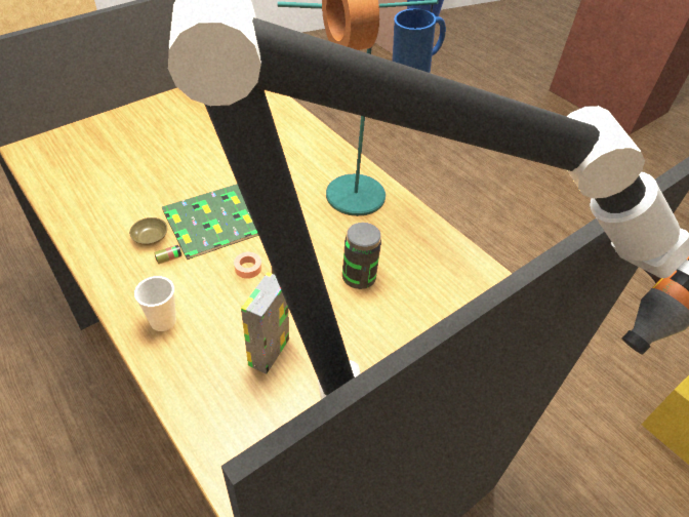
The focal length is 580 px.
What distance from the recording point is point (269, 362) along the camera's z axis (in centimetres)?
98.5

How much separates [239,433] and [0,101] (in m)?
0.989

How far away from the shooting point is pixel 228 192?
1295 millimetres

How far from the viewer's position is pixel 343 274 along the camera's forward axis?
112.9cm

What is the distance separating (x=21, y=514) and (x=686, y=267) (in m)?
1.671

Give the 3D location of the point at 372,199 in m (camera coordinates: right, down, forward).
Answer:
(0.063, -0.133, 1.298)

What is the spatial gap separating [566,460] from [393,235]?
38.39 inches

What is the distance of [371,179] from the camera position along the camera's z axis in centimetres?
134.6

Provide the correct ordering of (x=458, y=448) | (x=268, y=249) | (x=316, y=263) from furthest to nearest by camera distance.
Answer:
1. (x=458, y=448)
2. (x=316, y=263)
3. (x=268, y=249)

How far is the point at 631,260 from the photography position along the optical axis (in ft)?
2.204

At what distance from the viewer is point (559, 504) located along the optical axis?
1640mm

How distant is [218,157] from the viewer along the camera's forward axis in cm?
139.3

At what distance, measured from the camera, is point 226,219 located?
1.236 metres

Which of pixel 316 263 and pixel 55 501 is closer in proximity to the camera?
pixel 316 263

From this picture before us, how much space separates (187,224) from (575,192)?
6.284 feet

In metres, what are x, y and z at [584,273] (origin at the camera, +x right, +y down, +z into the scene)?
(0.311, 0.019, 0.761)

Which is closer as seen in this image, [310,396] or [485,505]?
[310,396]
